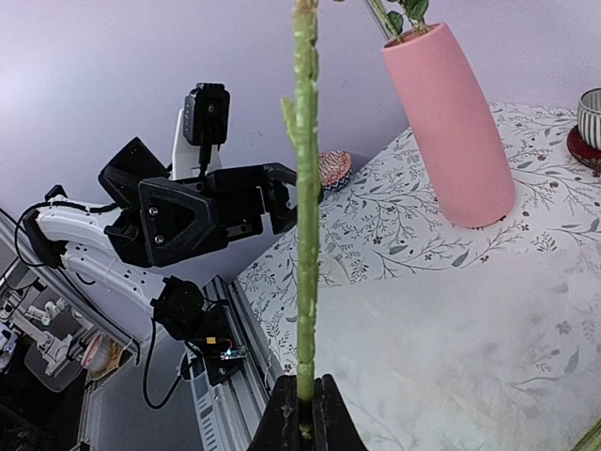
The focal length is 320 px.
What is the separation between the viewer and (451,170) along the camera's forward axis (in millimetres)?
369

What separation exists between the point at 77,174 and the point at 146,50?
300 mm

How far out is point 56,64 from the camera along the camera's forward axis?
47.1cm

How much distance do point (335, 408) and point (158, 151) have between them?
2.179 feet

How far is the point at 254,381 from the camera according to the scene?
44.2 cm

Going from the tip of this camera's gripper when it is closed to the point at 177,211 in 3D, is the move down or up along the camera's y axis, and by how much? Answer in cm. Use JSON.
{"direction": "up", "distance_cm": 6.1}

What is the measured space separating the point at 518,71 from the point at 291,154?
547 mm

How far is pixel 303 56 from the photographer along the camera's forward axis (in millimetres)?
60

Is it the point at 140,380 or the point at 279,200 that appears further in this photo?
the point at 140,380

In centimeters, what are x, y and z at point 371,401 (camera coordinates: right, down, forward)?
(8.0, 20.3, 32.1)

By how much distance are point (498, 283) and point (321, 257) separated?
318 mm

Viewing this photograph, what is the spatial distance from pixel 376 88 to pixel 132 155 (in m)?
0.664

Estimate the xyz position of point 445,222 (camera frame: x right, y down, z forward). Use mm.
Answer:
(224, -3, 464)

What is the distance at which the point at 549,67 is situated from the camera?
42.5 cm

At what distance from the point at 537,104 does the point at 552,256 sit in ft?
1.323

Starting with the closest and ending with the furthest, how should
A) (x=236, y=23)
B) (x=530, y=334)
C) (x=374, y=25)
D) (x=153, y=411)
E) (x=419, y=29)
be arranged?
(x=530, y=334) → (x=419, y=29) → (x=153, y=411) → (x=236, y=23) → (x=374, y=25)

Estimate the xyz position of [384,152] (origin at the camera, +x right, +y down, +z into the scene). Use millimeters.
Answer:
(198, -170, 736)

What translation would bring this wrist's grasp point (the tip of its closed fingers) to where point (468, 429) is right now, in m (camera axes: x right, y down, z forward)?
(0.159, 0.146, 0.142)

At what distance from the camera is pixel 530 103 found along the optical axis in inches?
20.80

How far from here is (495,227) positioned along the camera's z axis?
0.394 metres

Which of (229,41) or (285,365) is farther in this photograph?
(229,41)

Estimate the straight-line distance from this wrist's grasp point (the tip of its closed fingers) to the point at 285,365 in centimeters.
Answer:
37.9

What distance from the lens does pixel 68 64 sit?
48.2cm

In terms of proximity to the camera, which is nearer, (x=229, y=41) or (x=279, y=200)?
(x=279, y=200)

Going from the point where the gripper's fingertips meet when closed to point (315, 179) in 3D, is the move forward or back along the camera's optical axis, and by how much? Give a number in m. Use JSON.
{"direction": "back", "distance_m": 0.029}

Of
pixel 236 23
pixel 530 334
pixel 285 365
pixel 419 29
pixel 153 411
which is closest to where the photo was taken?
pixel 530 334

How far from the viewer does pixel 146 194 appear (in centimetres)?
20.9
